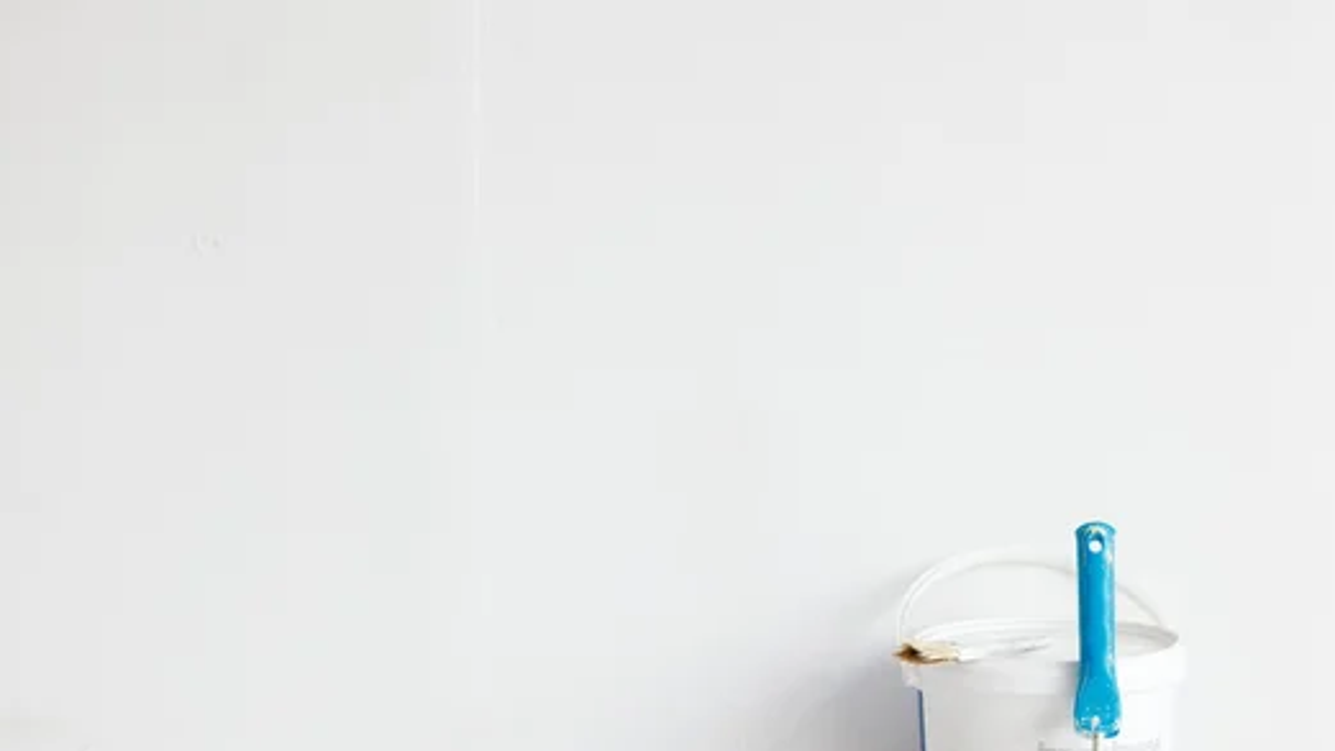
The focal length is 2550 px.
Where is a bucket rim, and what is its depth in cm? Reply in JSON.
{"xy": [1044, 662], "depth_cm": 181.0}
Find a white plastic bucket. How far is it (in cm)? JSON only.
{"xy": [1036, 731], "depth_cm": 181.9}
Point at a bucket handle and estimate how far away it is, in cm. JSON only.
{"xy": [998, 560], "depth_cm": 199.0}
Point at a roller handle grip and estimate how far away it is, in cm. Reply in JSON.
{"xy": [1097, 634], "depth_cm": 179.8}
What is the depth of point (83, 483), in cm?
199.7
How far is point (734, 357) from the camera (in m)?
1.986
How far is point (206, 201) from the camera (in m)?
1.982
